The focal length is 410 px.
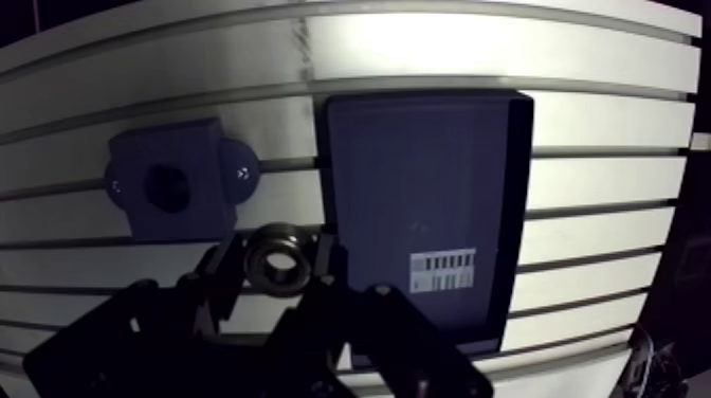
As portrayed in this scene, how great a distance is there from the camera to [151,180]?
246 millimetres

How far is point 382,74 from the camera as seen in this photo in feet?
0.795

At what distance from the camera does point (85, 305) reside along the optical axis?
0.313 m

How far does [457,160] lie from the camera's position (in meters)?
0.263

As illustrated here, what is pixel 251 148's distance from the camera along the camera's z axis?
0.849 feet

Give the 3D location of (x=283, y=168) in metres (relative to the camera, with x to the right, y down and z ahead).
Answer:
(-0.046, -0.028, 0.272)

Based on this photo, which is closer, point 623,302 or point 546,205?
point 546,205

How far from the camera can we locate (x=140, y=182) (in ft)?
0.786

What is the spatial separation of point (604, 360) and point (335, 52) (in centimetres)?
40.8

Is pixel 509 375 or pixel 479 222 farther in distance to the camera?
pixel 509 375

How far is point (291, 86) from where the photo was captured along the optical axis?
249 millimetres

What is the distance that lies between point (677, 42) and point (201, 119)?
37.3cm

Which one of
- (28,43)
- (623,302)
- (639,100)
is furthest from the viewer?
(623,302)

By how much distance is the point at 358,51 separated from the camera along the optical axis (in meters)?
0.236

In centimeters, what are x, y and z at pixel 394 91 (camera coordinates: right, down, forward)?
(2.6, -7.3, 24.3)

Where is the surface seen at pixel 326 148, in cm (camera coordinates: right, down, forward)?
(-1.6, -4.0, 26.3)

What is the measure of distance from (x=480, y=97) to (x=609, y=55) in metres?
0.124

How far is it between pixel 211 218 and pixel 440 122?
160 mm

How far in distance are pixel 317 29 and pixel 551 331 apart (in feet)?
1.099

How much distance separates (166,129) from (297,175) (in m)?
0.092

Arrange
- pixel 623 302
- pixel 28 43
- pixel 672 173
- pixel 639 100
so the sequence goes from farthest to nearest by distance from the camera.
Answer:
pixel 623 302 > pixel 672 173 > pixel 639 100 > pixel 28 43

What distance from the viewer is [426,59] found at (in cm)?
23.9
